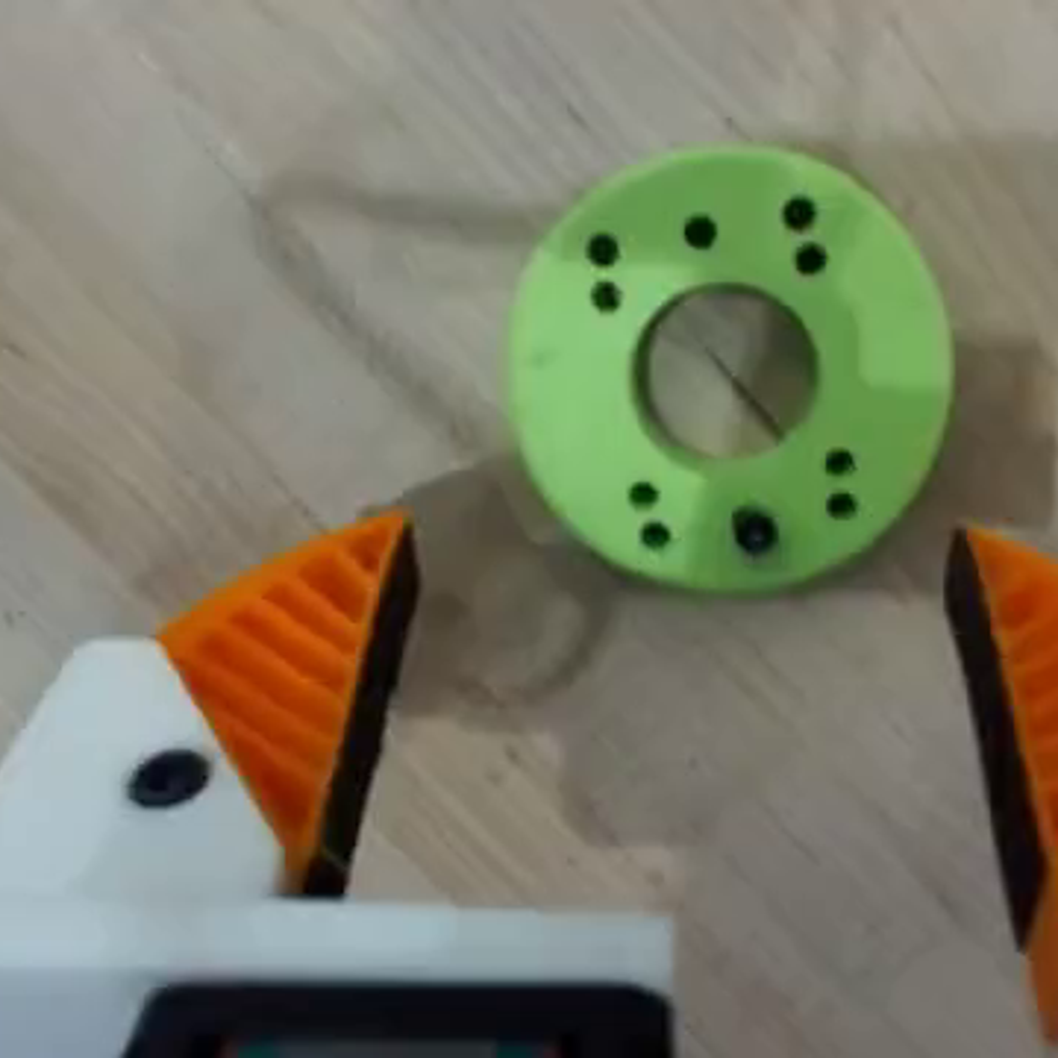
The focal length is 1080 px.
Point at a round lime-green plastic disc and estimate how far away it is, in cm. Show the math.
Pixel: (750, 218)
Opposite edges: (730, 148), (730, 592)
Size in pixels = 592 - 148 = 444 px
Actual size ~ 8.8 cm
Distance = focal length * actual size / size in pixels = 1080 * 8.8 / 444 = 21.4 cm
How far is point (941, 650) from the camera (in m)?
0.243
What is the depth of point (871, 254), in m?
0.207
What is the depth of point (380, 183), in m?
0.229
